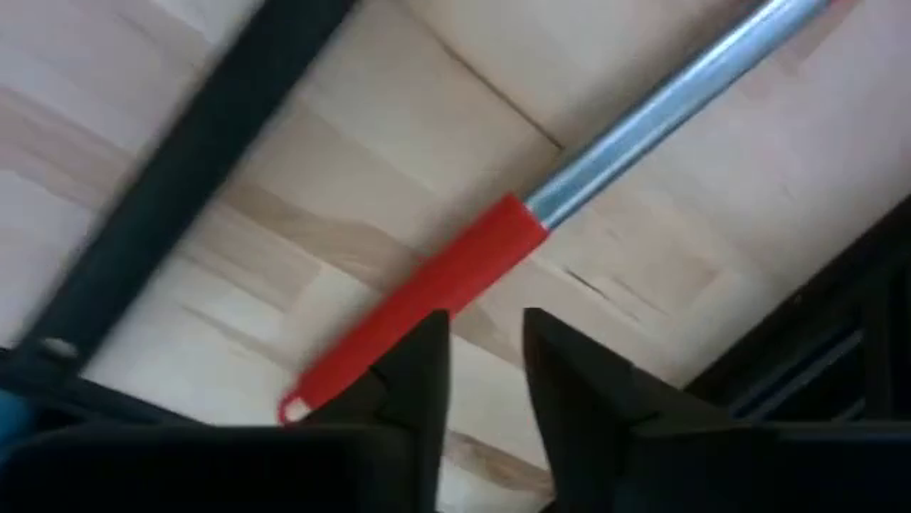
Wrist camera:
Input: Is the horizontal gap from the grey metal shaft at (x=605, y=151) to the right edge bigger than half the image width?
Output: no
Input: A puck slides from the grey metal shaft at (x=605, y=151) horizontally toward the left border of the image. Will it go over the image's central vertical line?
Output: yes
